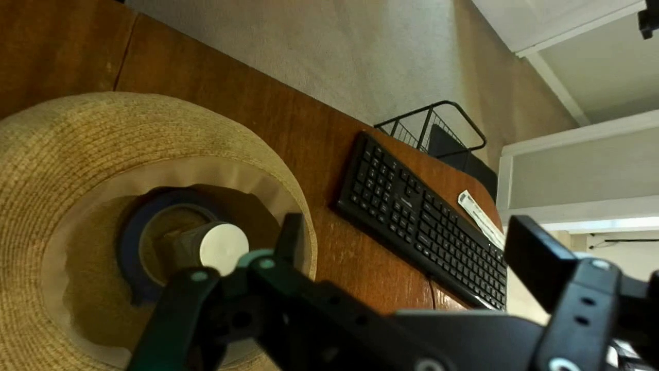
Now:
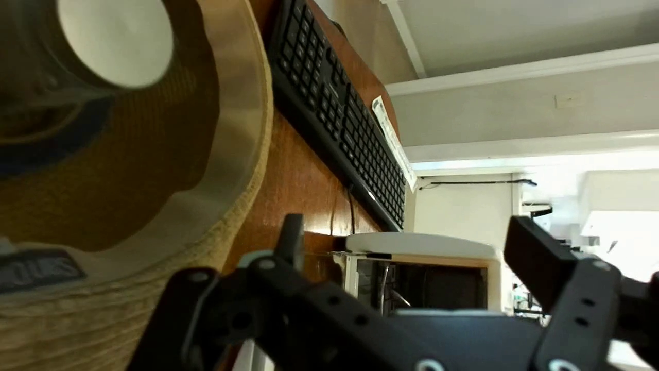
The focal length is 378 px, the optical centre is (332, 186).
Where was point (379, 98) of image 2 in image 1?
[465, 191]
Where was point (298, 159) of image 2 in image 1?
[375, 261]
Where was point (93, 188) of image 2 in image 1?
hidden
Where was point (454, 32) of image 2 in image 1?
[614, 70]
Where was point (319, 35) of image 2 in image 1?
[389, 164]
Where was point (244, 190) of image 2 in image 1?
hidden
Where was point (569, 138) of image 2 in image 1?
out of view
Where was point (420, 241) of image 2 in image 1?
hidden
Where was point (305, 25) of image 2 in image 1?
[374, 162]
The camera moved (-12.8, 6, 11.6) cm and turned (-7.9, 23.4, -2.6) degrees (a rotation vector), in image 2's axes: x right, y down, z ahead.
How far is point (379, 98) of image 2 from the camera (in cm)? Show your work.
Same point in image 1: (465, 191)
Lens distortion: small
Without the rotation = (465, 191) rotated by (7.9, -23.4, 2.6) degrees = (306, 141)
Disparity in x = 306 − 379 = -73 px
Pixels from centre = 306 − 332 = -26 px
Depth = (focal length × move right − pixels from centre × move ahead) / disparity = (378 × (-12.8) − (-26) × 11.6) / (-73) = (-4838.4 − (-301.6)) / (-73) = -4536.8 / (-73) = 62.1 cm
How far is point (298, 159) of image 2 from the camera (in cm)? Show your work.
Same point in image 1: (375, 261)
Lens distortion: small
Without the rotation = (375, 261) rotated by (7.9, -23.4, 2.6) degrees = (215, 207)
Disparity in x = 215 − 298 = -83 px
Pixels from centre = 215 − 332 = -117 px
Depth = (focal length × move right − pixels from centre × move ahead) / disparity = (378 × (-12.8) − (-117) × 11.6) / (-83) = (-4838.4 − (-1357.2)) / (-83) = -3481.2 / (-83) = 41.9 cm
